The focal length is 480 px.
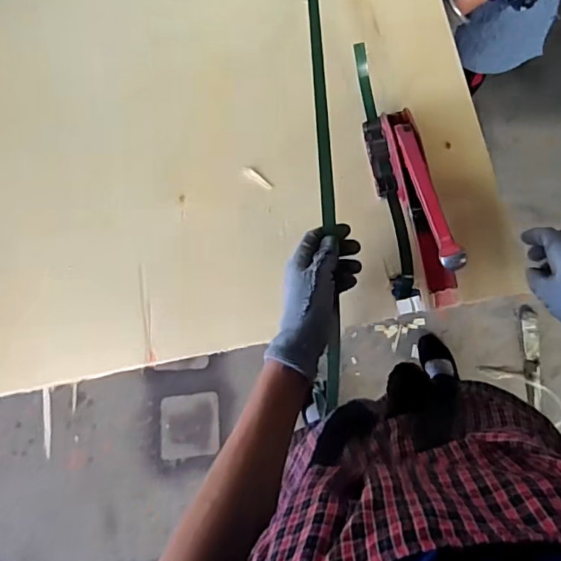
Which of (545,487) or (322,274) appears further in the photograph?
(322,274)

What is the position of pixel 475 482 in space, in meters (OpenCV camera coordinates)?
(0.122, 0.121, 0.313)

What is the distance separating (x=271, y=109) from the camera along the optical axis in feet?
2.299

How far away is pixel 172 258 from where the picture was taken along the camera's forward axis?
0.661 meters

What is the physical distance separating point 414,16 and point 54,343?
2.234 ft

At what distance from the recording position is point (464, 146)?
59.9cm

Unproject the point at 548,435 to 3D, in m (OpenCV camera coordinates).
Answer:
(0.283, 0.159, 0.512)

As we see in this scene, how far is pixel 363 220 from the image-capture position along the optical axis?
24.16 inches

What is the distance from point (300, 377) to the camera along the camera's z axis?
484 millimetres

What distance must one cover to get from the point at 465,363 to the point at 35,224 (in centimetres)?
116.9

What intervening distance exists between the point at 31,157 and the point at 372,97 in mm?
491

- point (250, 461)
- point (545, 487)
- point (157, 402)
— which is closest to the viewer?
point (545, 487)

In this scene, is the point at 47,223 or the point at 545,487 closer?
the point at 545,487

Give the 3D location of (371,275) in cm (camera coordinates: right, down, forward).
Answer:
(11.6, -1.0, 60.7)

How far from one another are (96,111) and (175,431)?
1053mm

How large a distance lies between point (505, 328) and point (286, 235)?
1064 millimetres

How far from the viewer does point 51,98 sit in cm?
75.2

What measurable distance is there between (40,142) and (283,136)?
0.348 metres

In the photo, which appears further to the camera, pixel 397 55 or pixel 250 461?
pixel 397 55

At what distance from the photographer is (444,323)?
56.41 inches

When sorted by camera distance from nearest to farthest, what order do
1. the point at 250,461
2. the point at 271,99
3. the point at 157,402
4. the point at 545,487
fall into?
the point at 545,487
the point at 250,461
the point at 271,99
the point at 157,402

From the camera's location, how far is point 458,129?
1.982 ft

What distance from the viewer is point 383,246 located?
0.604m
